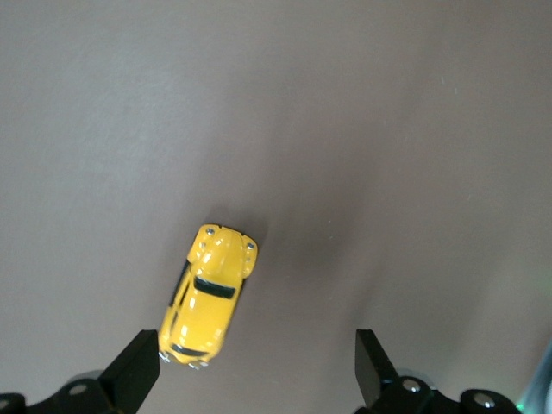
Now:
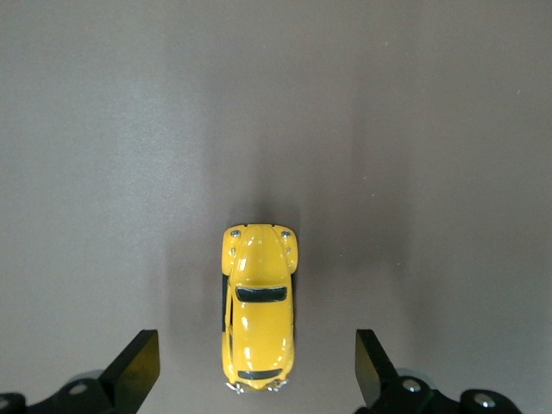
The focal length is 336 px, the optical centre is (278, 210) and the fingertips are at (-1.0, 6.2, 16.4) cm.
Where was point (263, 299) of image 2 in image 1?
[214, 293]
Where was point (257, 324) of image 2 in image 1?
[202, 310]
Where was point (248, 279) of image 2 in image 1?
[208, 272]
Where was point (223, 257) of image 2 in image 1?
[193, 247]
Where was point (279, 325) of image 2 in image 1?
[219, 317]
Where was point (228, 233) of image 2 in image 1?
[204, 229]
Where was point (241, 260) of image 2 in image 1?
[206, 254]
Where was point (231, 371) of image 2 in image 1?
[165, 341]
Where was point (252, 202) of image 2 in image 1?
[232, 208]
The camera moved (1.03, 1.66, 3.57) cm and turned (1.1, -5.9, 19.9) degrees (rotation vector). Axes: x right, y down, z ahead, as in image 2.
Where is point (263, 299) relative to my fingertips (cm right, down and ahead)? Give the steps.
Match in image 1: (214, 293)
Lens distortion: small
Corrected for the turn = (214, 293) rotated by (-1.1, 5.9, -19.9) degrees = (281, 310)
Shift in x = 281 - 263 = 18 px
Pixels from centre = 281 - 278 = 3 px
Depth = (focal length * move right - pixels from centre * move ahead) / shift = (336 * 1.03 - 3 * 3.57) / 18 = (346.08 - 10.71) / 18 = 335.37 / 18 = 18.6 cm
Right of the camera = (x - centre x) * depth / focal length = (263 - 278) * 18.6 / 336 = -0.8 cm
Down from the camera = (y - centre y) * depth / focal length = (299 - 210) * 18.6 / 336 = 4.9 cm
Offset = (right, down, depth) - fingertips = (-0.8, 4.9, 18.6) - (-1.0, 6.2, 16.4) = (0.2, -1.3, 2.2) cm
Between the fingers? no
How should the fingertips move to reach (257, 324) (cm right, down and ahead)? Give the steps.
Match in image 1: (202, 310)
Lens distortion: small
Corrected for the turn = (202, 310) rotated by (-1.1, 5.9, -19.9) degrees = (276, 330)
Shift in x = 276 - 257 = 19 px
Pixels from centre = 276 - 278 = -2 px
Depth = (focal length * move right - pixels from centre * move ahead) / shift = (336 * 1.03 - (-2) * 3.57) / 19 = (346.08 - (-7.14)) / 19 = 353.22 / 19 = 18.6 cm
Right of the camera = (x - centre x) * depth / focal length = (257 - 278) * 18.6 / 336 = -1.2 cm
Down from the camera = (y - centre y) * depth / focal length = (324 - 210) * 18.6 / 336 = 6.3 cm
Offset = (right, down, depth) - fingertips = (-1.2, 6.3, 18.6) - (-1.0, 6.2, 16.4) = (-0.2, 0.1, 2.2) cm
Between the fingers? no
